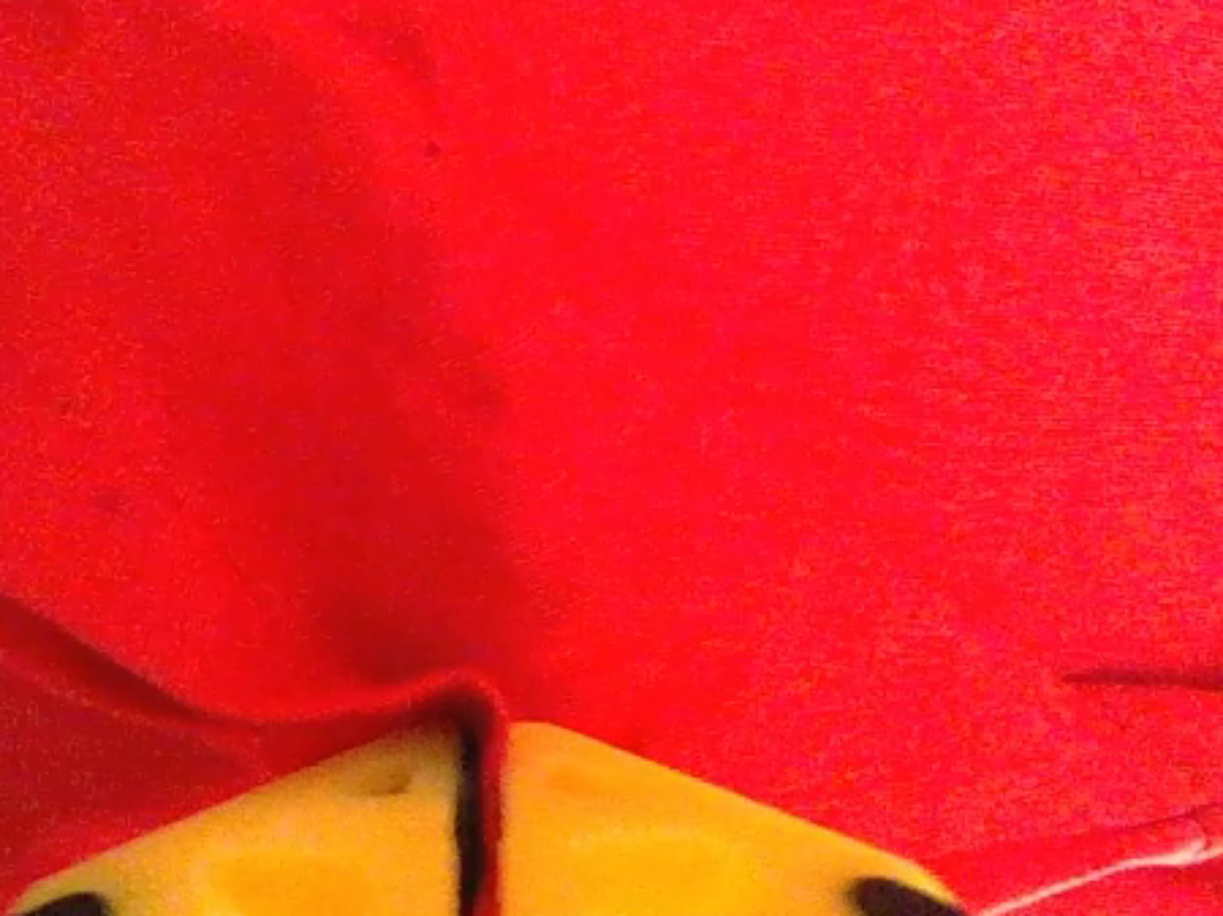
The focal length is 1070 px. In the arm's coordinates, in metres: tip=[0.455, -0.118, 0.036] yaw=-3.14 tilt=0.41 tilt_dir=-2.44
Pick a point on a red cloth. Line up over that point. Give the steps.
Red cloth: at (653, 245)
Spot straight below the gripper: (449, 725)
Error right in the image ≈ 0.019 m
Error up in the image ≈ 0.045 m
Image right, in the arm's axes = (cos(yaw), sin(yaw)) = (cos(-3.14), sin(-3.14)) = (-1.000, -0.002)
Image up, in the arm's axes = (-sin(yaw), cos(yaw)) = (0.002, -1.000)
Move = error right × image right + error up × image up = 0.019 × (-1.000, -0.002) + 0.045 × (0.002, -1.000) = (-0.019, -0.045) m
Target = tip + move = (0.455, -0.118) + (-0.019, -0.045) = (0.436, -0.163) m
Distance to move = √((-0.019)² + (-0.045)²) = 0.049 m
Lined up before the move (within 0.02 m)? 0.049 ≥ 0.02, so no
